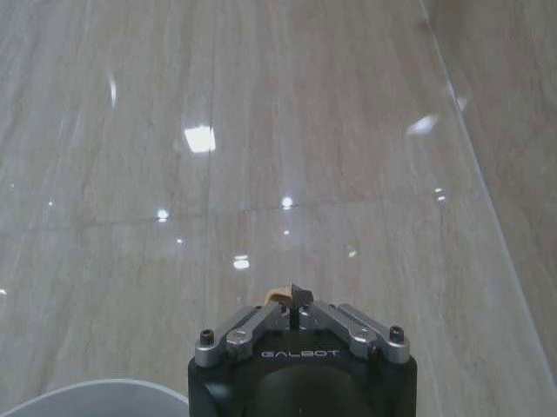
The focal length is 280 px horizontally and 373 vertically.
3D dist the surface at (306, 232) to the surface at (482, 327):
34 cm
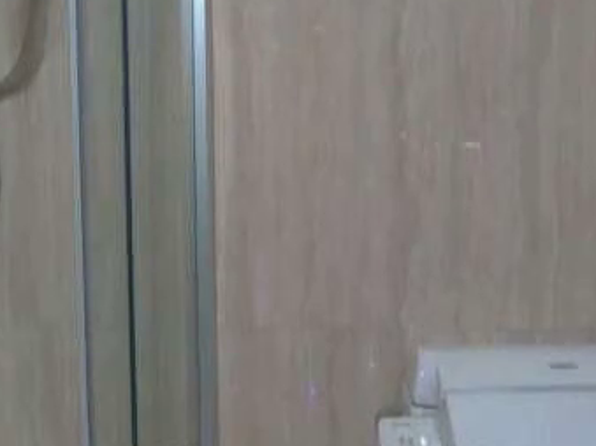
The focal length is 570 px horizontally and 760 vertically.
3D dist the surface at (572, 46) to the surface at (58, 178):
100 cm
